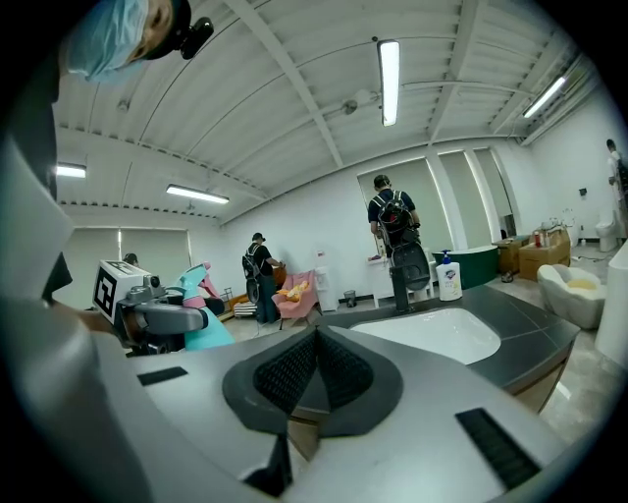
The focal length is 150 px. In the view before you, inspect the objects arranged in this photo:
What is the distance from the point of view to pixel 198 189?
7.832 feet

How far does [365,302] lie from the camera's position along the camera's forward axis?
2.78m

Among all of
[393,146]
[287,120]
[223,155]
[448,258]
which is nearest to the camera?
[448,258]

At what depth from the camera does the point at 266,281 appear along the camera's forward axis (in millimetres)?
2499

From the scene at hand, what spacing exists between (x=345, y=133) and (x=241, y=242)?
3579mm

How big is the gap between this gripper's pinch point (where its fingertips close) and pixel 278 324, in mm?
2796

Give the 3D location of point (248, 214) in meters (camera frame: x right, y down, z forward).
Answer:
(-1.847, -1.046, 3.779)

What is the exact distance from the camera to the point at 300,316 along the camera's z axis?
2230 millimetres

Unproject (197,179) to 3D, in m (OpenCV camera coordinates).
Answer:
(-1.908, -1.186, 1.866)

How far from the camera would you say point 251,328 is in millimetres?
2568

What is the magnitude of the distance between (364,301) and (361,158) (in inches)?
112.55

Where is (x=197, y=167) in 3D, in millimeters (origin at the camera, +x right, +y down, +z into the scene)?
(-1913, -1379, 1818)

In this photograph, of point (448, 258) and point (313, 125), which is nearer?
point (448, 258)

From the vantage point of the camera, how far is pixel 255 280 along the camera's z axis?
246.1cm

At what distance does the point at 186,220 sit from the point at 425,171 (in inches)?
233.73

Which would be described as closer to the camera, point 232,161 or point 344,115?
point 344,115

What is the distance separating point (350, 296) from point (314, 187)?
8.028 ft

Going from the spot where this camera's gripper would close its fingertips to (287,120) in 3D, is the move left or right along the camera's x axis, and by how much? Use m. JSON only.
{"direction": "left", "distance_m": 0.374}

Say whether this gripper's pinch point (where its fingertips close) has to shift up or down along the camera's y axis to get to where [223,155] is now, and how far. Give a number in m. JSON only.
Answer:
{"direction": "up", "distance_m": 1.579}

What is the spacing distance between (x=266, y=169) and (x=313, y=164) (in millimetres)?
958

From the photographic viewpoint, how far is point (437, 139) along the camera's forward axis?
203.6 cm

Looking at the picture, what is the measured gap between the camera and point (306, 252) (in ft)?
10.60

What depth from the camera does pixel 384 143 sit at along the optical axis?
2404 millimetres

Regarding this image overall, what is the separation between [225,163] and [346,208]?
240.7 centimetres

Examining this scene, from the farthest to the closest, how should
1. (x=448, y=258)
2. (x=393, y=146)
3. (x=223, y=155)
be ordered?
(x=393, y=146) → (x=223, y=155) → (x=448, y=258)

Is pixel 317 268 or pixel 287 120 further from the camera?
pixel 317 268

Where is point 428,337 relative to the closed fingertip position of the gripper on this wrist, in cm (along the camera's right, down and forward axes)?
(36.5, 21.8, 26.4)
